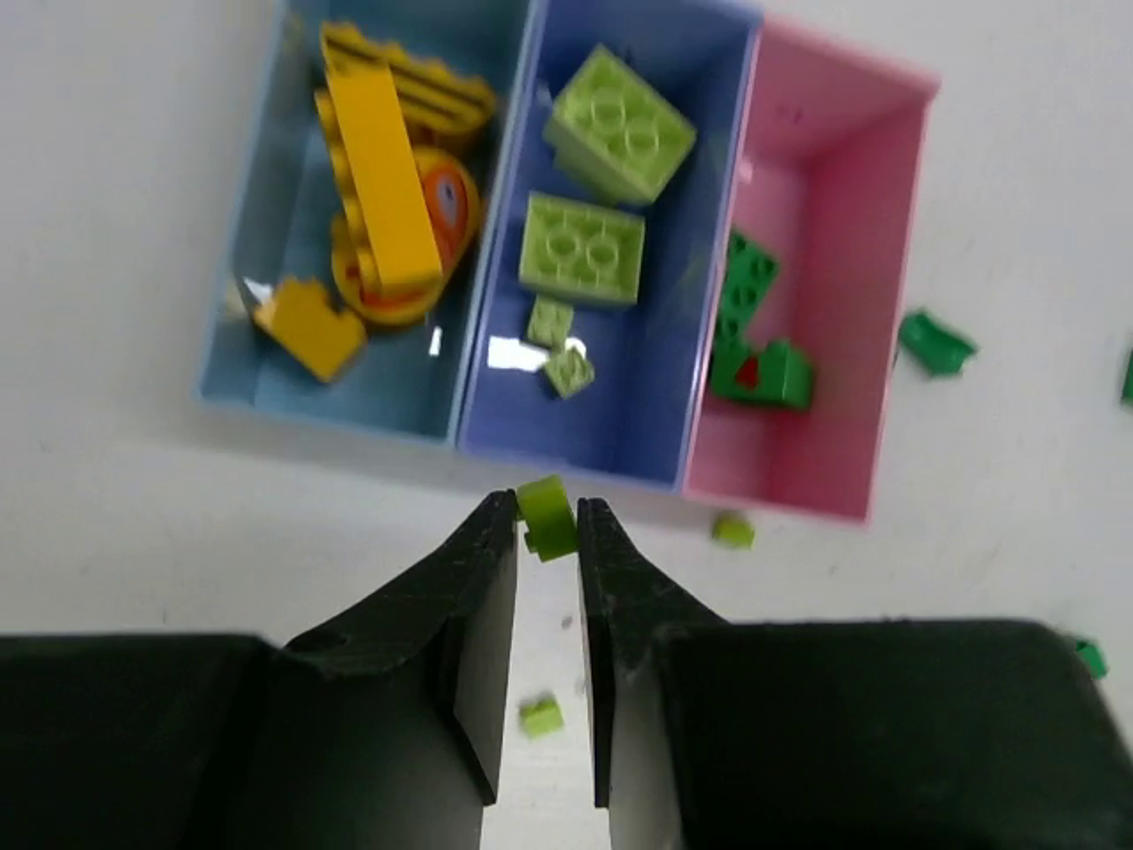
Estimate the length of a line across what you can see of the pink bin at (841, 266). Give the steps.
Actual size ~ 17.8 cm
Edges: (774, 506), (848, 47)
Size in pixels = sqrt((848 - 774)**2 + (506 - 47)**2) = 465 px
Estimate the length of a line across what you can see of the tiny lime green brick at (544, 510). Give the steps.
Actual size ~ 1.7 cm
Edges: (536, 479), (558, 556)
Size in pixels = sqrt((558 - 536)**2 + (556 - 479)**2) = 80 px
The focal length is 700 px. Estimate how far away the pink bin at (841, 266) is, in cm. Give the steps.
Distance = focal length * actual size / size in pixels = 700 * 17.8 / 465 = 26.8 cm
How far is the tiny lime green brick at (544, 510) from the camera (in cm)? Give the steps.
Distance = focal length * actual size / size in pixels = 700 * 1.7 / 80 = 14.9 cm
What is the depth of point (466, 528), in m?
0.121
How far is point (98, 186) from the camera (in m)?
0.249
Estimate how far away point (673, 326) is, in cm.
25.3
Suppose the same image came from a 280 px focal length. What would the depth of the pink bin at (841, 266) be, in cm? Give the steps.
Distance = focal length * actual size / size in pixels = 280 * 17.8 / 465 = 10.7 cm
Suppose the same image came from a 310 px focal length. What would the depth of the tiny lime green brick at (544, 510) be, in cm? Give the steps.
Distance = focal length * actual size / size in pixels = 310 * 1.7 / 80 = 6.6 cm
